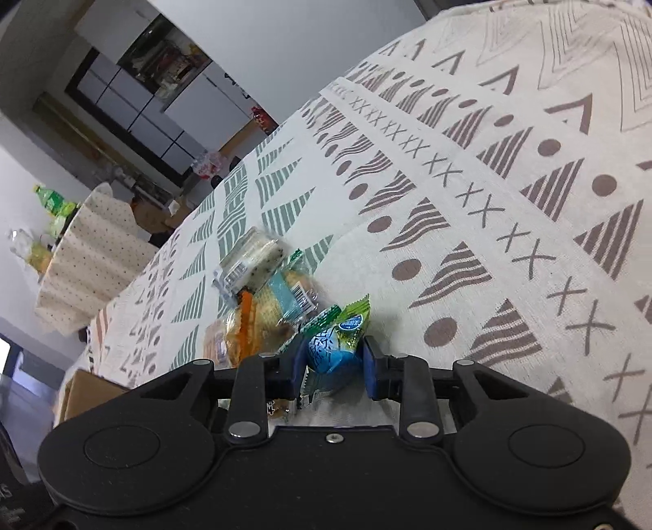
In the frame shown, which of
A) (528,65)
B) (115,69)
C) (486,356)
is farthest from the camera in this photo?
(115,69)

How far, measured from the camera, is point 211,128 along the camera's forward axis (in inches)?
90.63

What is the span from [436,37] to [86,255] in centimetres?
102.6

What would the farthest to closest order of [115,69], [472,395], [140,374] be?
[115,69] → [140,374] → [472,395]

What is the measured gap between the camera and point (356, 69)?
0.410m

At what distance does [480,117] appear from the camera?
19.4 cm

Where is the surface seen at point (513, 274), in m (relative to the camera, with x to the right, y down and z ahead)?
(0.086, 0.003, 0.129)

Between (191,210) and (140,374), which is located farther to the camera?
(191,210)

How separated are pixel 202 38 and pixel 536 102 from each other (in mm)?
1369

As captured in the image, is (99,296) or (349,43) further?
(349,43)

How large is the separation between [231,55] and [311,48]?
357 mm

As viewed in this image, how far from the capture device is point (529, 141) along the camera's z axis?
0.155 m

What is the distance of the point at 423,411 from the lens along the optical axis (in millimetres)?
63

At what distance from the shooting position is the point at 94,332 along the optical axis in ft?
2.110

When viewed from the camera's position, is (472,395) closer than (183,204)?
Yes

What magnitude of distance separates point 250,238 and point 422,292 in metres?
0.177

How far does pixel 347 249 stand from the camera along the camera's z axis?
216 millimetres

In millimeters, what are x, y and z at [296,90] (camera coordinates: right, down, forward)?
(-178, -827, 1233)

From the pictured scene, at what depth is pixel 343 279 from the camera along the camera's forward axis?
0.203 metres

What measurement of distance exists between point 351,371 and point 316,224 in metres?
0.156

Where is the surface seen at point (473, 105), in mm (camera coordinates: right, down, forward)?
(113, -133, 204)

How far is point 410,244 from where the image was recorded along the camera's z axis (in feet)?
0.600

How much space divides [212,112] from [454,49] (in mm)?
2516
